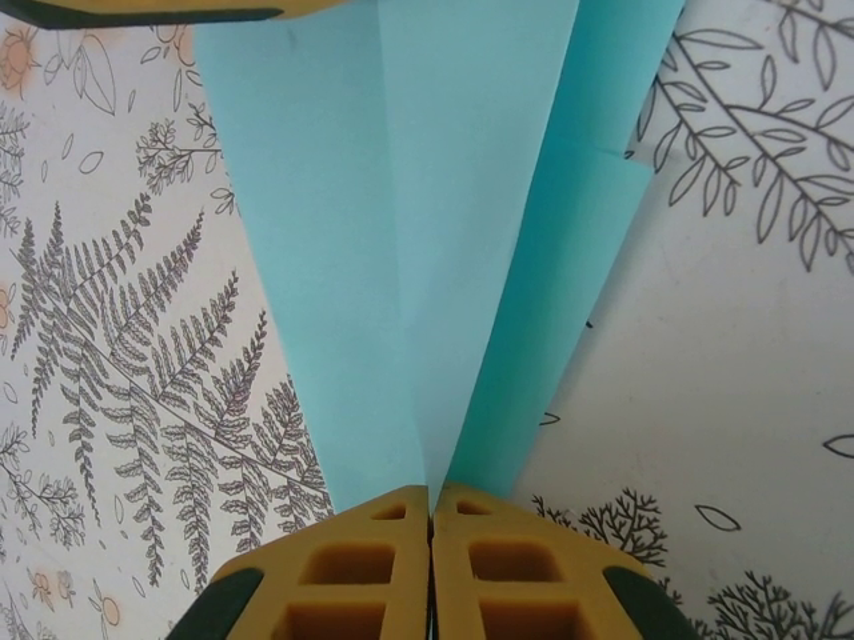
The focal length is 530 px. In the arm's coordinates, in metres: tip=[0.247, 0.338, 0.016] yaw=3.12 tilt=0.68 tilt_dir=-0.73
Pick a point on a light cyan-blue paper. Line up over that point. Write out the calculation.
Light cyan-blue paper: pixel (380, 159)
Going straight down, the gripper lands at: (438, 505)
Error right in the image ≈ -0.010 m
Error up in the image ≈ 0.063 m
Image right, in the arm's axes = (cos(yaw), sin(yaw)) = (cos(3.12), sin(3.12)) = (-1.000, 0.022)
Image up, in the arm's axes = (-sin(yaw), cos(yaw)) = (-0.022, -1.000)
Move = error right * image right + error up * image up = -0.010 * (-1.000, 0.022) + 0.063 * (-0.022, -1.000) = (0.009, -0.063) m
Target = tip + move = (0.247, 0.338) + (0.009, -0.063) = (0.256, 0.275) m
Distance to move = sqrt(0.009^2 + (-0.063)^2) = 0.064 m
Lined up before moving (within 0.02 m)? 0.064 >= 0.02, so no
